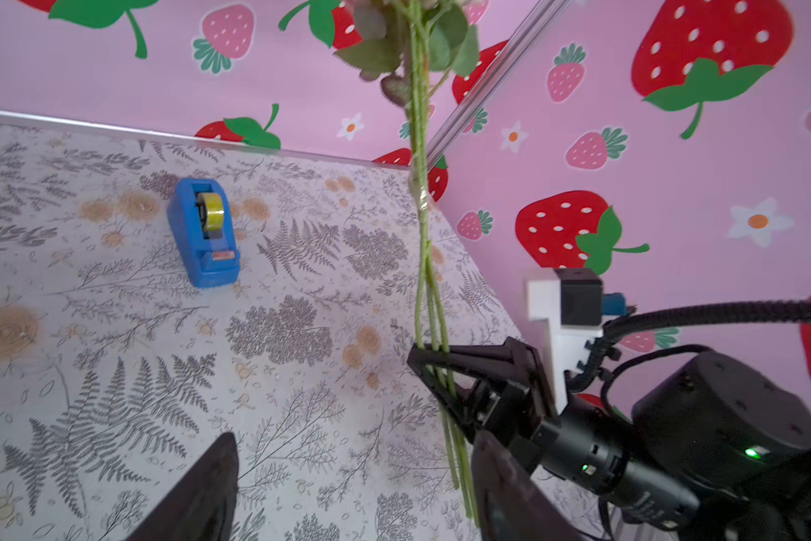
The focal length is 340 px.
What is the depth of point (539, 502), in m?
0.070
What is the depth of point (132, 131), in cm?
45.5
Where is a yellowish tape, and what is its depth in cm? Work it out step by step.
Position in the image: (210, 199)
Edge pixels: (208, 192), (216, 230)
Size in pixels = √((216 - 208)² + (230 - 192)²) = 39 px
True size ≈ 4.1 cm
Distance = focal length × true size / size in pixels = 340 × 4.1 / 39 = 35.7 cm
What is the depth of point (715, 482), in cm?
19.9
